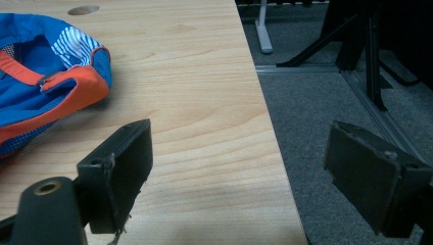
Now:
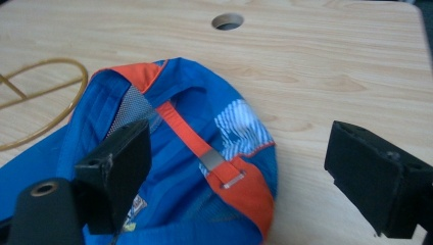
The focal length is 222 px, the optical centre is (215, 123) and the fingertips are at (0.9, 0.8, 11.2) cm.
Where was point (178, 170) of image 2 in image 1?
[19, 102]
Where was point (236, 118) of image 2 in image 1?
[69, 38]
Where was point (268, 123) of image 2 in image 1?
[117, 59]
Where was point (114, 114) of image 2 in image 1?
out of view
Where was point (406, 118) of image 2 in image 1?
[224, 37]
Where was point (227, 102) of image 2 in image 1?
[60, 30]
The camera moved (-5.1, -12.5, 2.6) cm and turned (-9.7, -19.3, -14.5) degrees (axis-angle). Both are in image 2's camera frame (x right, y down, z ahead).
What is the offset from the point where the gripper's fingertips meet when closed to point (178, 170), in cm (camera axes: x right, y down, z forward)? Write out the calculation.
Same point in image 1: (19, 102)
Lens distortion: small
Without the rotation = (19, 102) rotated by (9.7, 19.3, 14.5) degrees = (132, 38)
Parallax in y = 38 - 170 = -132 px
Pixels from centre = 38 - 123 = -85 px
Depth = (focal length * move down - pixels from centre * move ahead) / parallax = (222 * (-12.5) - (-85) * 2.6) / (-132) = (-2775 - (-221)) / (-132) = -2554 / (-132) = 19.3 cm
Right of the camera = (x - centre x) * depth / focal length = (178 - 215) * 19.3 / 222 = -3.2 cm
Down from the camera = (y - centre y) * depth / focal length = (170 - 123) * 19.3 / 222 = 4.1 cm
Offset = (right, down, depth) - fingertips = (-3.2, 4.1, 19.3) - (0.9, 0.8, 11.2) = (-4.1, 3.3, 8.1) cm
Between the fingers? no
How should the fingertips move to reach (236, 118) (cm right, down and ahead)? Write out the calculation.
Same point in image 1: (69, 38)
Lens distortion: small
Without the rotation = (69, 38) rotated by (9.7, 19.3, 14.5) degrees = (179, -18)
Parallax in y = -18 - 118 = -136 px
Pixels from centre = -18 - 123 = -141 px
Depth = (focal length * move down - pixels from centre * move ahead) / parallax = (222 * (-12.5) - (-141) * 2.6) / (-136) = (-2775 - (-366.6)) / (-136) = -2408.4 / (-136) = 17.7 cm
Right of the camera = (x - centre x) * depth / focal length = (236 - 215) * 17.7 / 222 = 1.7 cm
Down from the camera = (y - centre y) * depth / focal length = (118 - 123) * 17.7 / 222 = -0.4 cm
Offset = (right, down, depth) - fingertips = (1.7, -0.4, 17.7) - (0.9, 0.8, 11.2) = (0.8, -1.2, 6.5) cm
Between the fingers? no
